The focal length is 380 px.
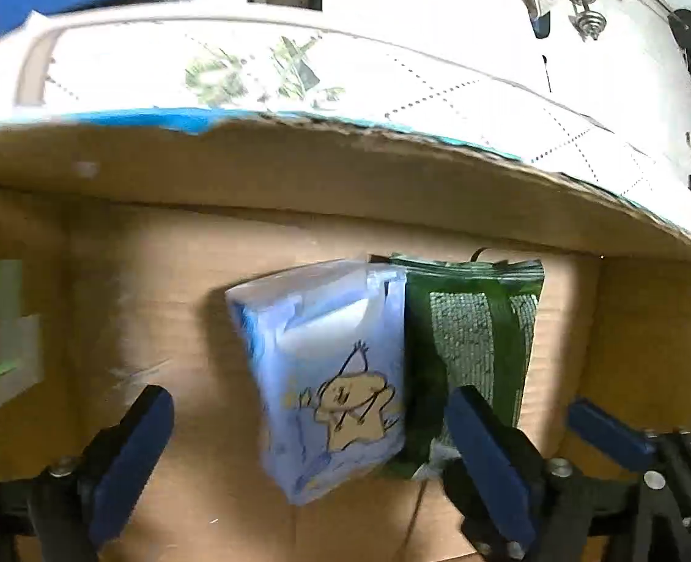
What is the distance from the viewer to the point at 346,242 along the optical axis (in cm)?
18.4

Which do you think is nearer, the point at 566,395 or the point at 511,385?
the point at 511,385

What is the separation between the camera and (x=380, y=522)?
0.206 meters

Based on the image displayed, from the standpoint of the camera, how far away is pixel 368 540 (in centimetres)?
20.5

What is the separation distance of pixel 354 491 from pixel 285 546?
0.060 meters

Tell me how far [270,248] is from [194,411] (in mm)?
92

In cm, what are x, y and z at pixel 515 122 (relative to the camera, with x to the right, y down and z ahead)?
(12.6, -11.4, 23.4)

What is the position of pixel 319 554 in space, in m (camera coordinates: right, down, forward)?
(-0.013, 0.180, 0.198)

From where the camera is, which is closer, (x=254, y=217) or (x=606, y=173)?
(x=254, y=217)

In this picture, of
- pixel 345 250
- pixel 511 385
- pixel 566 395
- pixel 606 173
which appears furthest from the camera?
pixel 606 173

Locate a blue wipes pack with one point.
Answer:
(330, 376)

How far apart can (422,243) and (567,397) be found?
0.530 feet

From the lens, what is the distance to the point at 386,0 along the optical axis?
0.469m

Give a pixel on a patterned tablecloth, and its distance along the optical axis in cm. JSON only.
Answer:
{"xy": [428, 82], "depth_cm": 21.8}

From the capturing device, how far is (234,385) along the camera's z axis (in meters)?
0.176

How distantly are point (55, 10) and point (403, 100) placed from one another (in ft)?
1.786

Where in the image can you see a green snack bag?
(477, 332)

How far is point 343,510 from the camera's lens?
19.9cm

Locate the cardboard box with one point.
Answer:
[280,168]

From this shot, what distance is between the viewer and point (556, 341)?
0.724ft

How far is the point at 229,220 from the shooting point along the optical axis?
0.170 metres
